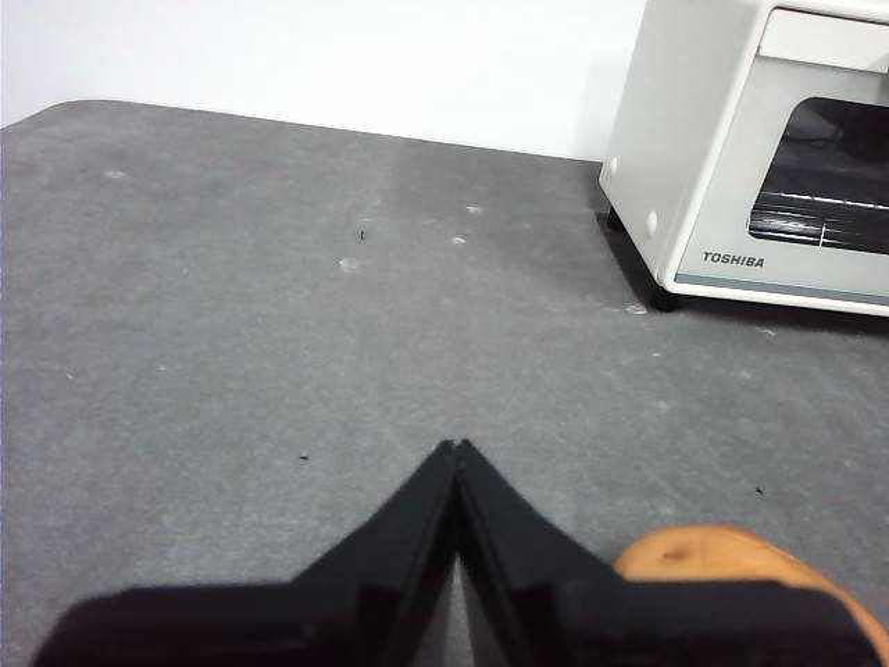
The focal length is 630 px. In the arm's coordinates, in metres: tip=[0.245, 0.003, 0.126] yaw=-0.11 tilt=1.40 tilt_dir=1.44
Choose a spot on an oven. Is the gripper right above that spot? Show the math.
Oven: pixel (723, 154)
Going straight down, the gripper lands: below the picture
Offset right in the picture ≈ 0.153 m
Offset up in the picture ≈ 0.281 m
Picture right, in the arm's axes = (cos(yaw), sin(yaw)) = (cos(-0.11), sin(-0.11)) = (0.994, -0.110)
Picture up, in the arm's axes = (-sin(yaw), cos(yaw)) = (0.110, 0.994)
Move = offset right × picture right + offset up × picture up = 0.153 × (0.994, -0.110) + 0.281 × (0.110, 0.994) = (0.183, 0.262) m
Target = tip + move = (0.245, 0.003) + (0.183, 0.262) = (0.428, 0.265) m
Length of the move = √(0.183² + 0.262²) = 0.320 m
Lined up (within 0.02 m)? 0.320 ≥ 0.02, so no
